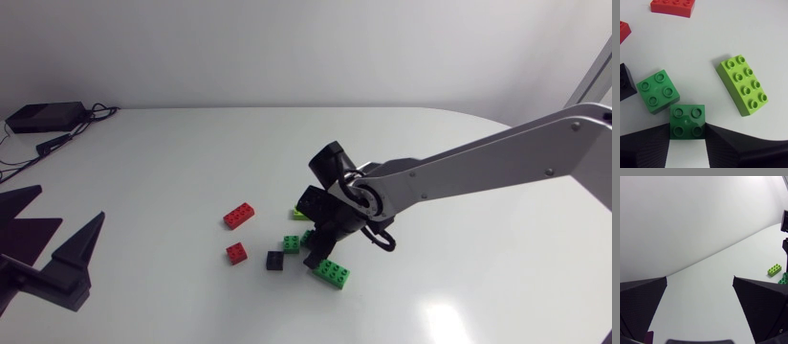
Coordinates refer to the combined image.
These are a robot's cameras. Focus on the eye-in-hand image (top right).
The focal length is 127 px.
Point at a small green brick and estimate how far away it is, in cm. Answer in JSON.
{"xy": [658, 90], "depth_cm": 11.3}
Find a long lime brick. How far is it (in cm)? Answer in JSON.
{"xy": [744, 84], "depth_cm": 12.3}
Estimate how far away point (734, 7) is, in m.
0.187
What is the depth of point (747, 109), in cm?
11.7
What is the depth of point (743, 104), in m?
0.122
